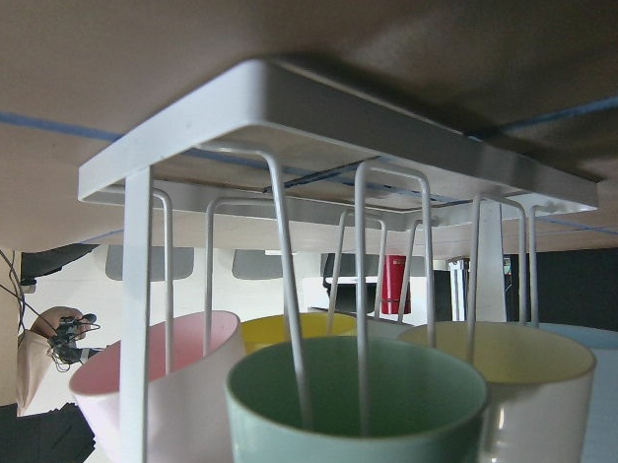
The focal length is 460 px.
* **the surface at x=294, y=80 distance from lens (inches):** 4.2
* **the surface at x=505, y=15 distance from lens (inches):** 3.5
* **the surface at x=186, y=43 distance from lens (inches):** 3.8
* **the surface at x=314, y=142 distance from lens (inches):** 6.6
* **the surface at x=417, y=22 distance from lens (inches):** 3.6
* **the surface at x=96, y=368 distance from lens (inches):** 8.5
* **viewer distance to the surface at x=566, y=109 (inches):** 5.4
